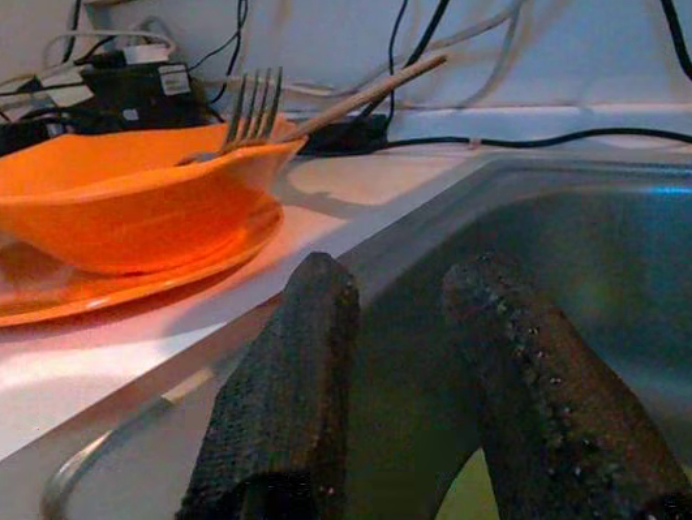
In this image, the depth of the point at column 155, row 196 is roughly 232 mm.
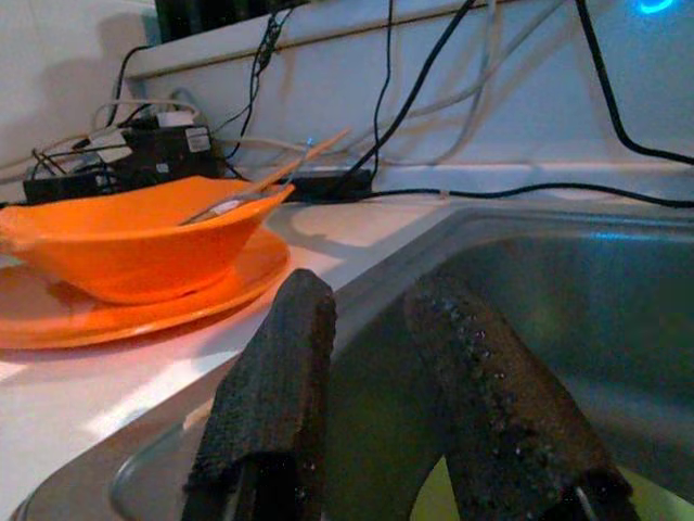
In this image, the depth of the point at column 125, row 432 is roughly 168 mm.
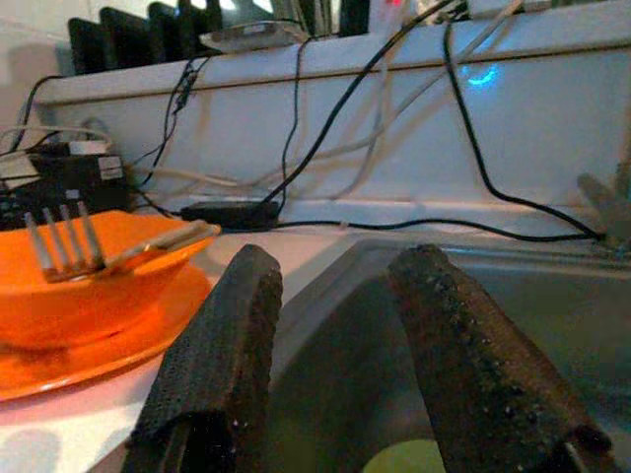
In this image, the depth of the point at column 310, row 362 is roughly 275 mm.
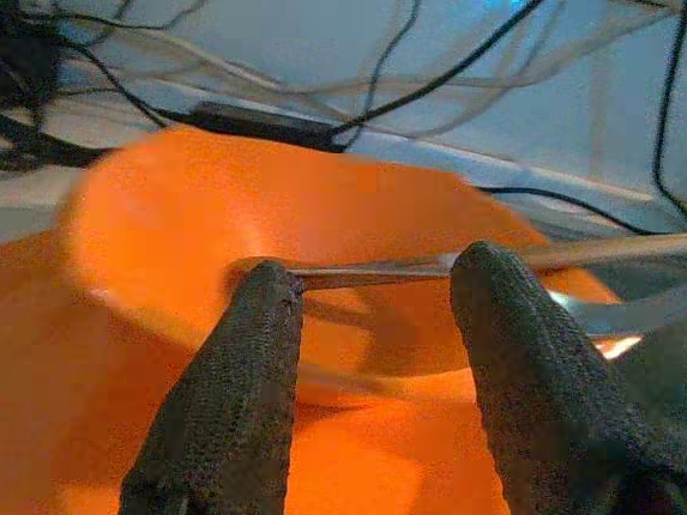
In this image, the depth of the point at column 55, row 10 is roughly 438 mm.
